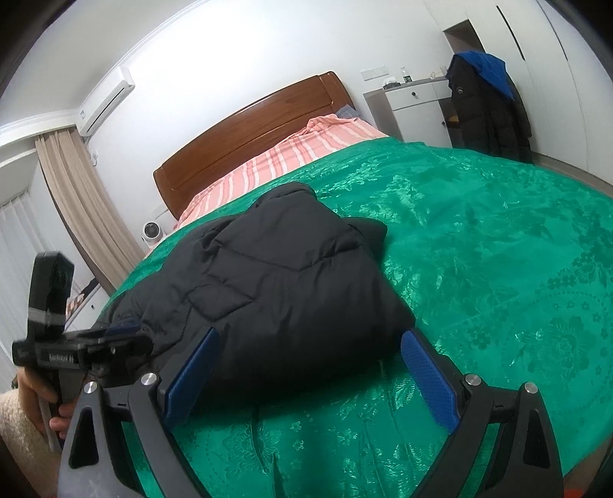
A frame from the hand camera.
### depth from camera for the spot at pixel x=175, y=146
about 185.5 centimetres

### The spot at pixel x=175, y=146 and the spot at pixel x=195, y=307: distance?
about 239.7 centimetres

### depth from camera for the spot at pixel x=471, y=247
about 19.6 centimetres

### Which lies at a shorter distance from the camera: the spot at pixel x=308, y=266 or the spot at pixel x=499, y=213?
the spot at pixel x=308, y=266

